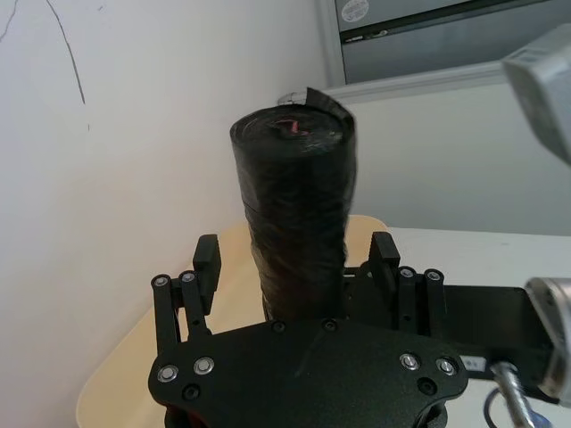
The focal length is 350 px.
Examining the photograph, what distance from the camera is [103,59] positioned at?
1.204ft

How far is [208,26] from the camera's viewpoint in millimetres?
510

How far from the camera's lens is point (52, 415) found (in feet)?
1.128

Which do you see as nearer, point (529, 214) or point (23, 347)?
point (23, 347)

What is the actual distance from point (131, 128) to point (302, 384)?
39.2cm

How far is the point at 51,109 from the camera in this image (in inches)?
12.78

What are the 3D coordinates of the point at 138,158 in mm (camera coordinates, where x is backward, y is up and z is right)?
(-425, 69, -177)

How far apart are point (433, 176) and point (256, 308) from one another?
451 millimetres

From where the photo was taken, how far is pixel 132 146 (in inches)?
16.28

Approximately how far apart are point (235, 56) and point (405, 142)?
366 mm

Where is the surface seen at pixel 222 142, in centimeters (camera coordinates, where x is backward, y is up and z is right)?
(-58.0, 12.1, -10.2)

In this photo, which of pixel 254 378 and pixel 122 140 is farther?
pixel 122 140

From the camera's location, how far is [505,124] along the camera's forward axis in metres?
0.630

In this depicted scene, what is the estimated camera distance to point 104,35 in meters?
0.363

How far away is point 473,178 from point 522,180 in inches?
3.29

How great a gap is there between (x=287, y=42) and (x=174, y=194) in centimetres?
46.6

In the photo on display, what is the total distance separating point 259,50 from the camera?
0.649 metres

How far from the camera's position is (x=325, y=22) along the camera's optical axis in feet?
3.087

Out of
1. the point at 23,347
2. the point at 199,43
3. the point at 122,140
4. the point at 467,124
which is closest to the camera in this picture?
the point at 23,347

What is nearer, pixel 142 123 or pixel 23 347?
pixel 23 347

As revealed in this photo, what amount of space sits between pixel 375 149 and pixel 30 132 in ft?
1.959

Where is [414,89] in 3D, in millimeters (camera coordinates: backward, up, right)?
(-652, 235, 242)

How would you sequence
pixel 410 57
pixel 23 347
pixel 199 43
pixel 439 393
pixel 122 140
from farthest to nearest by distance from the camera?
pixel 410 57 → pixel 199 43 → pixel 122 140 → pixel 23 347 → pixel 439 393
